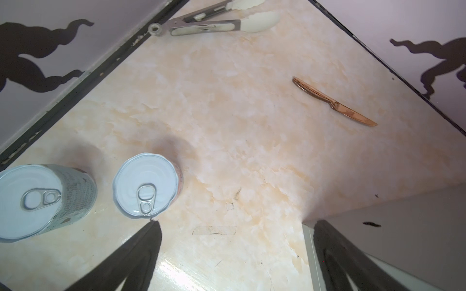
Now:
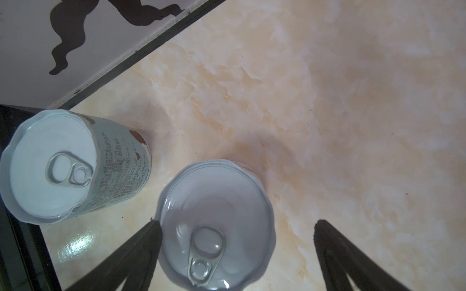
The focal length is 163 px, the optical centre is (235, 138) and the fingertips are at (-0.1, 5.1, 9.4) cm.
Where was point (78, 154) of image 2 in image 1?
[44, 186]
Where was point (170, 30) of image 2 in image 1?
[77, 89]
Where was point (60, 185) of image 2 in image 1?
[36, 209]
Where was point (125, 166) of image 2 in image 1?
[79, 186]
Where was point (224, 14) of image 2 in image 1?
[120, 74]
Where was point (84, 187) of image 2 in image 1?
[57, 202]
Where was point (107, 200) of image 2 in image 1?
[72, 211]
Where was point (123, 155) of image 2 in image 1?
[75, 180]
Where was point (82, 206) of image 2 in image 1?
[58, 214]
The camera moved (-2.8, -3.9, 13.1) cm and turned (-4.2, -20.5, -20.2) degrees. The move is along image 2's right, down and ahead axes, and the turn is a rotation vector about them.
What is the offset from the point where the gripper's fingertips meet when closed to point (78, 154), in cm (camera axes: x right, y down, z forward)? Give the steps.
In image 1: (44, 186)
Lens distortion: small
Without the rotation = (44, 186) rotated by (4.2, 20.5, 20.2) degrees = (143, 121)
Parallax in x = 143 - 78 = 65 px
Pixels from centre = 143 - 235 = -92 px
Depth = (focal length × move right - pixels from centre × move ahead) / parallax = (163 × (-2.8) - (-92) × 13.1) / 65 = (-456.4 - (-1205.2)) / 65 = 748.8 / 65 = 11.5 cm
Right of the camera = (x - centre x) × depth / focal length = (78 - 235) × 11.5 / 163 = -11.1 cm
Down from the camera = (y - centre y) × depth / focal length = (154 - 138) × 11.5 / 163 = 1.1 cm
Offset = (right, down, depth) - fingertips = (-11.1, 1.1, 11.5) - (-0.1, 5.1, 9.4) = (-11.0, -4.0, 2.1) cm
Would closing now pinch that exact spot? no
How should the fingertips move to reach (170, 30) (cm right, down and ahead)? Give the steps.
In image 1: (77, 89)
Lens distortion: small, but non-square pixels can throw off triangulation
Depth by eye ≈ 23.9 cm
Right of the camera ≈ -9.7 cm
Down from the camera ≈ -14.8 cm
Offset = (right, down, depth) - fingertips = (-9.7, -14.8, 23.9) - (-0.1, 5.1, 9.4) = (-9.6, -19.9, 14.5) cm
Would closing now pinch that exact spot? no
